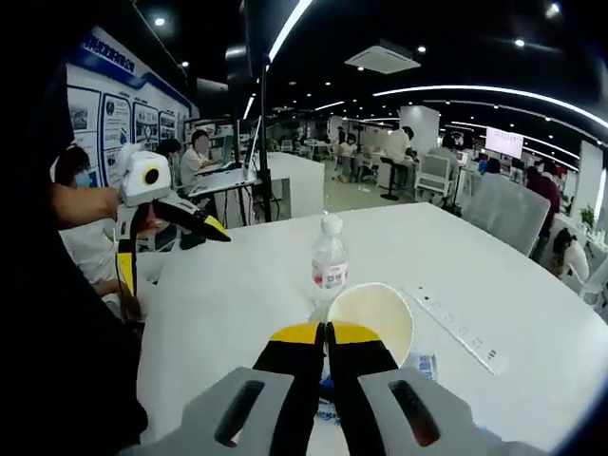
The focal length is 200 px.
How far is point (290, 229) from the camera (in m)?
0.689
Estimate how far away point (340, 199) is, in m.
3.566
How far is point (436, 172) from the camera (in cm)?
269.7
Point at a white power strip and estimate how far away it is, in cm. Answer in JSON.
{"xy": [478, 344], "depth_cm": 25.8}
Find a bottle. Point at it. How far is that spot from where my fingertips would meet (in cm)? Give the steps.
Where the fingertips would meet: pixel (338, 315), depth ~ 12.8 cm
Bottle: pixel (330, 265), depth ~ 31.7 cm
Ahead = object depth - fingertip depth = 31.7 - 12.8 = 18.9 cm
Right of the fingertips ~ 0.2 cm
Down from the fingertips ~ -0.4 cm
Total distance = sqrt(ahead**2 + right**2 + down**2) = sqrt(18.9**2 + 0.2**2 + (-0.4)**2) = 18.9 cm
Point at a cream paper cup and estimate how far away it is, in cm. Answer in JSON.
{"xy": [374, 306], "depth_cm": 13.9}
